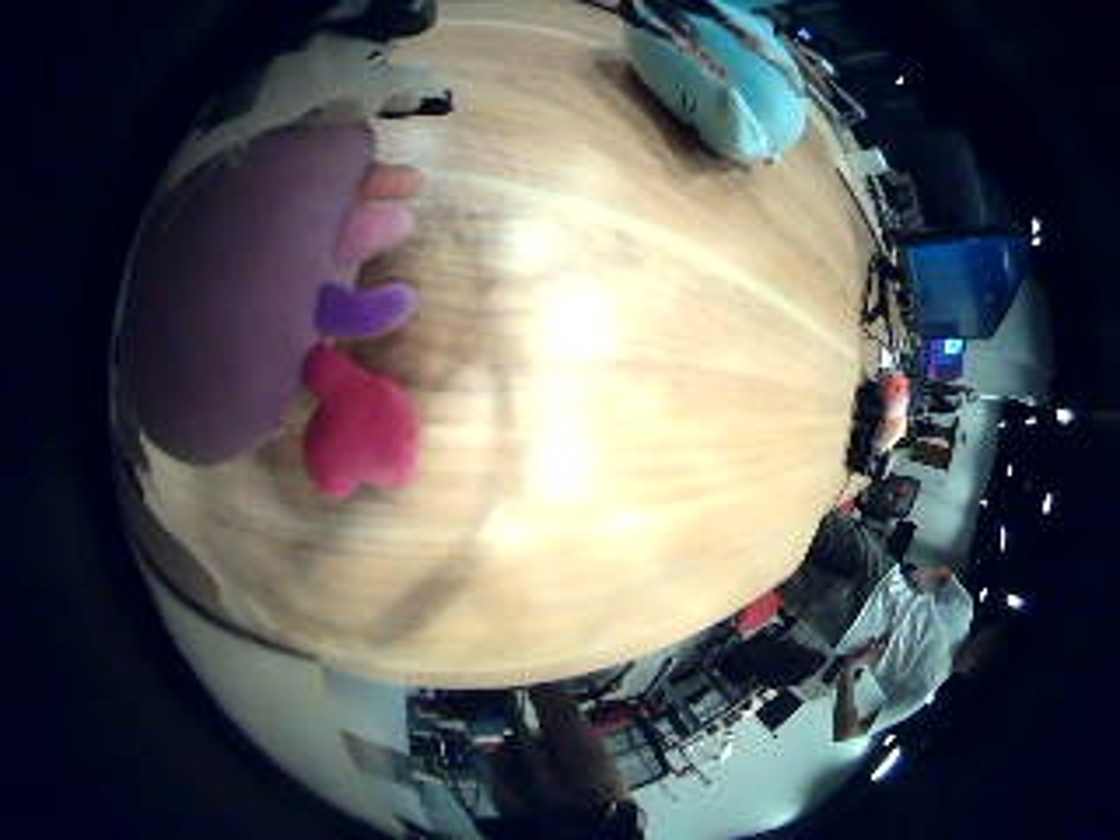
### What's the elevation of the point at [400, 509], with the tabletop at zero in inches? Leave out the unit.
0.0

